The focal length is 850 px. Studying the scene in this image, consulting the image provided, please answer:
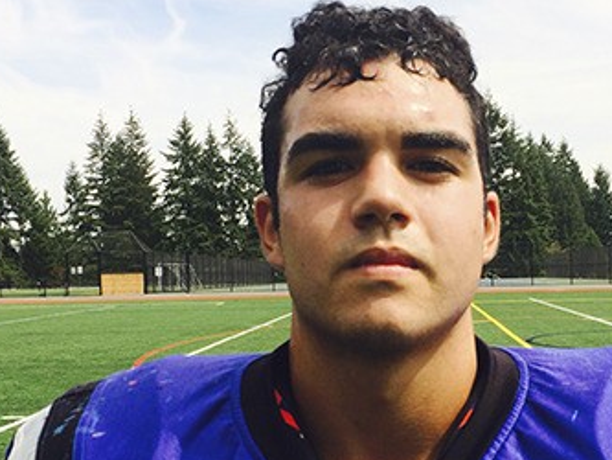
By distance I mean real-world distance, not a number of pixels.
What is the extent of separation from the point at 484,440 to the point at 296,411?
360 millimetres

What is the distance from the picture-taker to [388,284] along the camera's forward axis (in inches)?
57.0

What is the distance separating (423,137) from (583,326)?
1892 cm

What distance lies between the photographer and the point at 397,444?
1.53 metres

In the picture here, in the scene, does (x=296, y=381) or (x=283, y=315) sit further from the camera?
(x=283, y=315)

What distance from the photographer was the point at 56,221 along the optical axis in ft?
265

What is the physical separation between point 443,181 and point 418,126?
4.3 inches

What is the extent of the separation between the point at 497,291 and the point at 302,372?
43121 mm

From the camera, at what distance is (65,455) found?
1554mm

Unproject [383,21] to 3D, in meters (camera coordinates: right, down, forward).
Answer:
(0.15, -0.41, 1.69)

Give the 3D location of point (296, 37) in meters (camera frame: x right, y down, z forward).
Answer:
(-0.02, -0.39, 1.76)

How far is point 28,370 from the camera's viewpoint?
13766mm

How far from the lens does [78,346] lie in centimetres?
1771

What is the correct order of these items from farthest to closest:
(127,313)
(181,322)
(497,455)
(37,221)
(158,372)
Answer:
(37,221) → (127,313) → (181,322) → (158,372) → (497,455)

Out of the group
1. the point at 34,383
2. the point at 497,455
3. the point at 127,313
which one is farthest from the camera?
the point at 127,313

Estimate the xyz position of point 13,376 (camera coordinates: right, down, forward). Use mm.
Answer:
(-4446, 2234, 13118)

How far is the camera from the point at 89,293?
57337 millimetres

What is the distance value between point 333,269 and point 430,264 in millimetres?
170

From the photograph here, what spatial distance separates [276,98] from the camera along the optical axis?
1.74 meters

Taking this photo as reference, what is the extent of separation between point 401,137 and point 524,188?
252ft

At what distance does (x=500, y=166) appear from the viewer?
7407 cm

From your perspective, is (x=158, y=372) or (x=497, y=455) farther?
(x=158, y=372)

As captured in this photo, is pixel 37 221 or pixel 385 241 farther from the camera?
pixel 37 221
